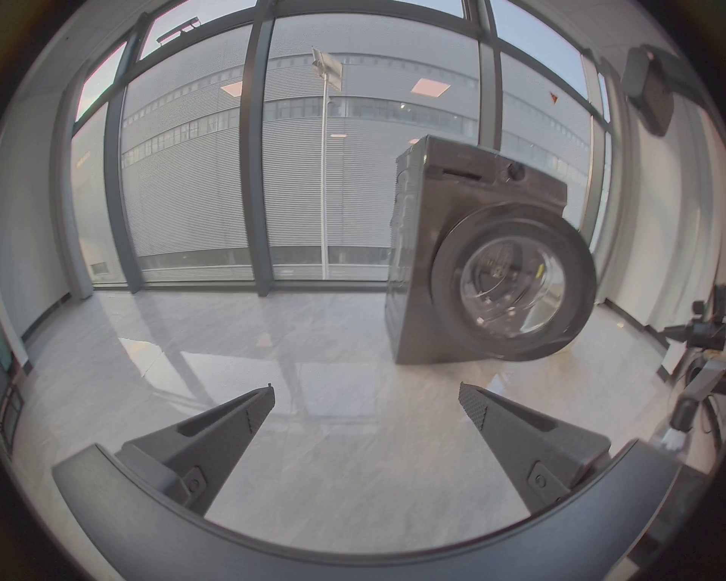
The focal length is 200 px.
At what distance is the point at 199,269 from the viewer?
1272mm

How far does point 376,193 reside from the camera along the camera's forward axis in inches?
45.46

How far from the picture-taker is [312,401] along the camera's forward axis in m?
0.637

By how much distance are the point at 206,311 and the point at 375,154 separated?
57.51 inches

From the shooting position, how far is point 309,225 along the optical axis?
4.033ft

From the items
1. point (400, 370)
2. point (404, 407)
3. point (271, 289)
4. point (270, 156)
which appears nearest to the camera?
point (404, 407)

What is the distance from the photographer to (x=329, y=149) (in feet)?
3.324

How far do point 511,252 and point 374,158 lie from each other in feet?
3.047

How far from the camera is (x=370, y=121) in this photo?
3.091 ft

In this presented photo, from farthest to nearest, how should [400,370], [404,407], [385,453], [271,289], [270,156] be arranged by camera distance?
1. [271,289]
2. [270,156]
3. [400,370]
4. [404,407]
5. [385,453]

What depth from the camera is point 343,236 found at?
1.277 m

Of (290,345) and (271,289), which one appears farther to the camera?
(271,289)

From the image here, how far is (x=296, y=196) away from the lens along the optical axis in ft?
3.714

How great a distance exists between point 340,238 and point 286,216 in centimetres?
39.0

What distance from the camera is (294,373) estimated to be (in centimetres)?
74.1

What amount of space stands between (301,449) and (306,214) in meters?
1.220

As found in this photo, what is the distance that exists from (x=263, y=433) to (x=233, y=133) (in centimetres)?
154.8

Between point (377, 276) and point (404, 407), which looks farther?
point (377, 276)

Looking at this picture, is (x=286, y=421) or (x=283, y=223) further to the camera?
(x=283, y=223)

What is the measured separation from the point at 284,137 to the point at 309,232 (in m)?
0.627

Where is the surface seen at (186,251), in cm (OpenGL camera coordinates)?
(-136.8, 29.1, -118.8)

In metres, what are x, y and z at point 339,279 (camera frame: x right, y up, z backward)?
(-0.172, 0.069, -1.427)

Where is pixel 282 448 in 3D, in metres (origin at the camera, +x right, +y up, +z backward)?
(-0.249, -0.493, -0.472)
